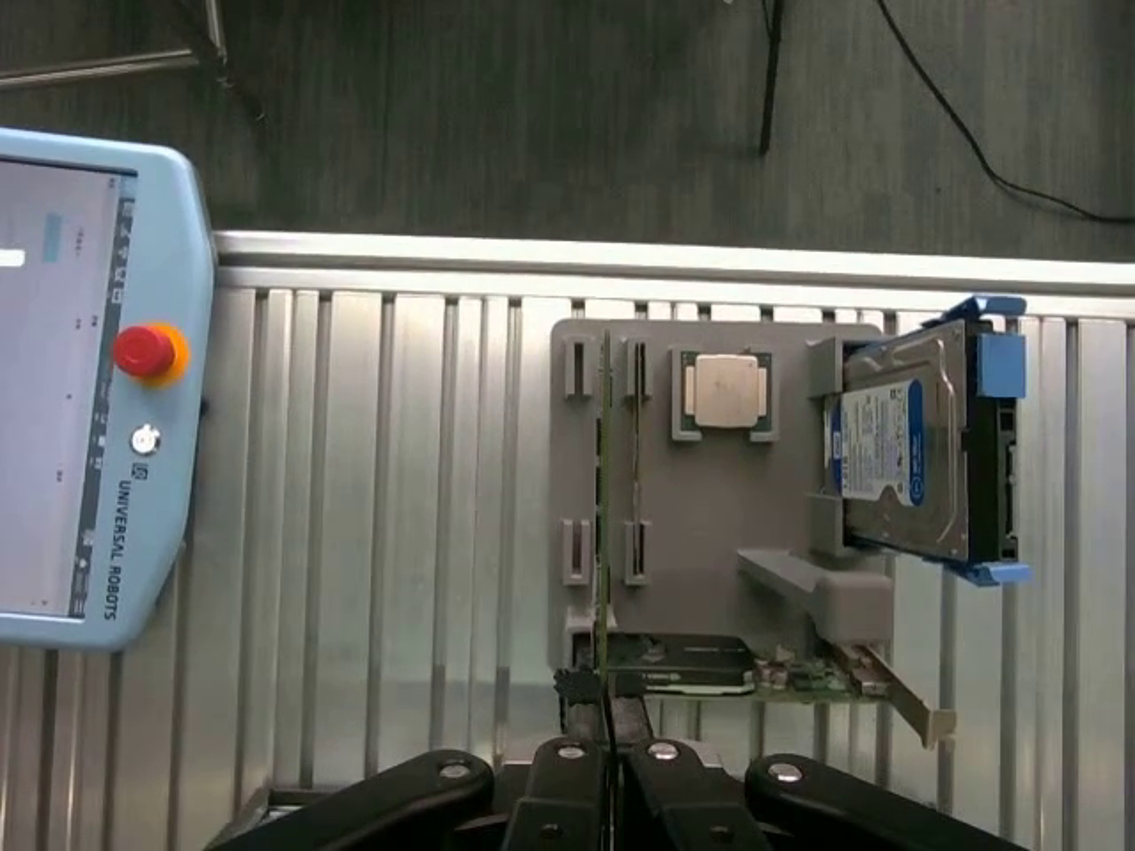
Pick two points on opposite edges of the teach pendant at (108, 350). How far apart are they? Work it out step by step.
Actual span: about 29.6 cm
Edges: (108, 140), (108, 651)
Apparent span = 651 - 140 = 511 px
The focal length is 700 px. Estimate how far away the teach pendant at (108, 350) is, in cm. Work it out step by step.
Depth = focal length * actual span / apparent span = 700 * 29.6 / 511 = 40.5 cm
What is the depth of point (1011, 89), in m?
1.332
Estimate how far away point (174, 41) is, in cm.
127.2
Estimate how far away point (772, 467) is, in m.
0.431
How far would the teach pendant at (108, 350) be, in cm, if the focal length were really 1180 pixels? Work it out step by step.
Depth = focal length * actual span / apparent span = 1180 * 29.6 / 511 = 68.4 cm
